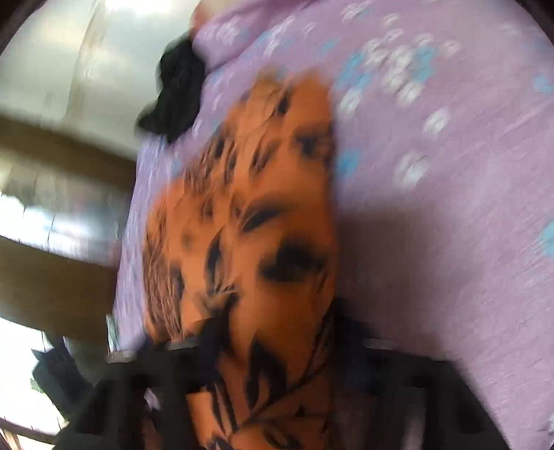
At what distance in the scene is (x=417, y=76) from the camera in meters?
0.12

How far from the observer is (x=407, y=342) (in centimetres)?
8.4

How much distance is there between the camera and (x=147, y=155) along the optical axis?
2.095ft

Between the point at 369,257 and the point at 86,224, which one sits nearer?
the point at 369,257

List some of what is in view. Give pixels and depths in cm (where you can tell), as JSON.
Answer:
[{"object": "orange garment", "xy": [275, 221]}, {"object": "black garment", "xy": [176, 92], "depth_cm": 41.2}]

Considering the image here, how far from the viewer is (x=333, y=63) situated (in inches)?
7.49

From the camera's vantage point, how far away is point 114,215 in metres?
0.91

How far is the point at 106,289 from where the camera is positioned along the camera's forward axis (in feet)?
2.64

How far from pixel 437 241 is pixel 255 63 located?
14.80 inches

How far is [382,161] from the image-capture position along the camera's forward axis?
12.5cm

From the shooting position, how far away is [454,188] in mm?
91

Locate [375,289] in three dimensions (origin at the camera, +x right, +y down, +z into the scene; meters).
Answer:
(0.051, 0.033, 0.105)

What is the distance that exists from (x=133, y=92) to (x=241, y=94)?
87.3 cm

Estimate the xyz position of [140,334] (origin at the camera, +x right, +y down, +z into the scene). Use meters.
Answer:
(-0.250, 0.194, 0.317)

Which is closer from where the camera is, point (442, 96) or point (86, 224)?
point (442, 96)

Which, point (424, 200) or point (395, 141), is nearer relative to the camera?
point (424, 200)

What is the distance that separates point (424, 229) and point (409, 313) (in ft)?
0.14
